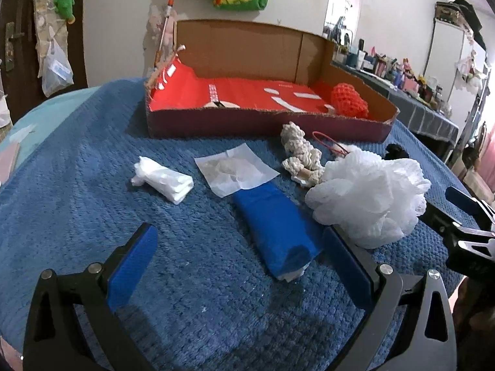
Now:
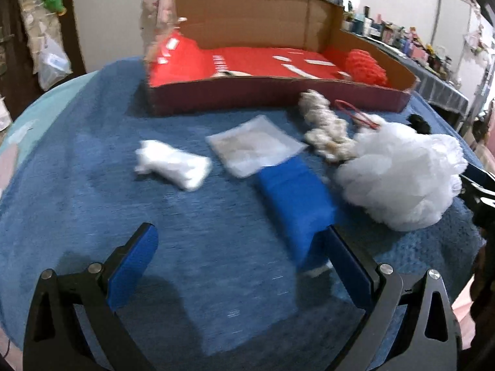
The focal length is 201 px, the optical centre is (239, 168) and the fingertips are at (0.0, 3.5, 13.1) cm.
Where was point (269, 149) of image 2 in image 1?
[247, 175]
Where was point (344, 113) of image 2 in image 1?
[320, 144]
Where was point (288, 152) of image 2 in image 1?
[265, 178]
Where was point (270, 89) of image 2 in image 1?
[254, 120]
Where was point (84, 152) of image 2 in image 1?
[84, 160]
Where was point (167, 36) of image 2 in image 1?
[167, 63]
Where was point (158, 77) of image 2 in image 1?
[156, 102]
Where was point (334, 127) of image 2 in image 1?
[310, 156]
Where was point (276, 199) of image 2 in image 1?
[251, 215]
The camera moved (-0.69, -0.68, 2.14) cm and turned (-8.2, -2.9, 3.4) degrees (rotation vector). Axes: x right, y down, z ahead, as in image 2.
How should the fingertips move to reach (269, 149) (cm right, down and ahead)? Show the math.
Same point in image 1: (247, 175)
Lens distortion: small
Without the rotation = (247, 175) rotated by (8.2, 2.9, -3.4) degrees = (257, 145)
Shift in x = 257 - 269 = -12 px
Pixels from centre = 257 - 239 = 18 px
Depth = (focal length × move right - pixels from centre × move ahead) / shift = (201 × (-0.69) - 18 × 2.14) / (-12) = (-138.69 - 38.52) / (-12) = -177.21 / (-12) = 14.8 cm
Right of the camera = (x - centre x) × depth / focal length = (269 - 239) × 14.8 / 201 = 2.2 cm
Down from the camera = (y - centre y) × depth / focal length = (149 - 168) × 14.8 / 201 = -1.4 cm
Offset = (right, down, depth) - fingertips = (2.2, -1.4, 14.8) - (0.0, 3.5, 13.1) = (2.2, -4.9, 1.7) cm
Between the fingers? no
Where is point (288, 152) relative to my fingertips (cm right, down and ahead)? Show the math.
Same point in image 1: (265, 178)
Lens distortion: too large to triangulate
Depth by eye ≈ 15.0 cm
Right of the camera = (x - centre x) × depth / focal length = (288 - 239) × 15.0 / 201 = 3.7 cm
Down from the camera = (y - centre y) × depth / focal length = (152 - 168) × 15.0 / 201 = -1.2 cm
Offset = (right, down, depth) - fingertips = (3.7, -1.2, 15.0) - (0.0, 3.5, 13.1) = (3.7, -4.7, 1.9) cm
Between the fingers? no
